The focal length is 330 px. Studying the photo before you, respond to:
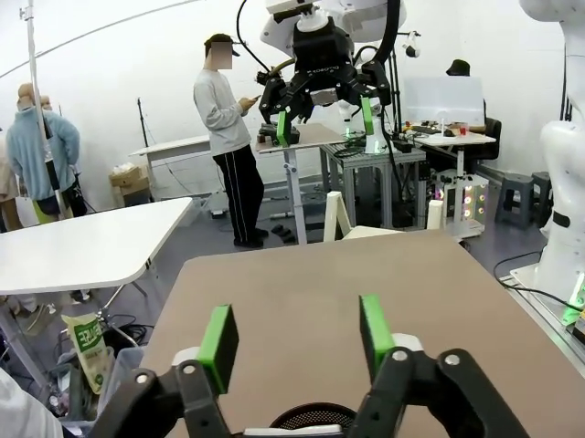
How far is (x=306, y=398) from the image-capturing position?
36.1cm

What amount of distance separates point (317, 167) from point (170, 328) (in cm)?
333.3

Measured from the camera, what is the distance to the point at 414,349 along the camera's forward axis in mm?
117

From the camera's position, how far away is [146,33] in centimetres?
303.6

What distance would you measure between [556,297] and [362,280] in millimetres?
462

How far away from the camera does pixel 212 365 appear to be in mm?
115

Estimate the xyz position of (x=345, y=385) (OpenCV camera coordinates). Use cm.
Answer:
(6.2, 19.6, 37.3)

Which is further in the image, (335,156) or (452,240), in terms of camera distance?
(335,156)

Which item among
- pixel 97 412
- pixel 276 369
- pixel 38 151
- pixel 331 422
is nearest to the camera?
pixel 331 422

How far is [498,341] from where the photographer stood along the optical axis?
38.6cm

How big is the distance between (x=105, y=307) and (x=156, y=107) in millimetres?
2472

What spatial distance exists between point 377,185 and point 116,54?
3.220 m

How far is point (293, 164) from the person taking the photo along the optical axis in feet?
6.955

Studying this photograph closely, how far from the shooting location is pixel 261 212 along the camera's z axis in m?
3.314

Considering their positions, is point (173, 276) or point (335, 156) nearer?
point (335, 156)

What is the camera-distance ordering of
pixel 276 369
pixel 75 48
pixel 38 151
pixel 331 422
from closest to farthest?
pixel 331 422 → pixel 276 369 → pixel 38 151 → pixel 75 48

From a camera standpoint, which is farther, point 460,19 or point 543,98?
point 460,19

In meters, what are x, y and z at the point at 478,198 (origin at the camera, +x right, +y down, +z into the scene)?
(1.454, -0.219, 2.347)

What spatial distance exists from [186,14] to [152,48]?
54.4 centimetres

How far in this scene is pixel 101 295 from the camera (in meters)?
2.182

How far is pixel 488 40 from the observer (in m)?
2.841

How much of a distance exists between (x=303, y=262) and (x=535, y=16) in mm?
730

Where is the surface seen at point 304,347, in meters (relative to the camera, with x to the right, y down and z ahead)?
(0.014, 0.170, 0.443)
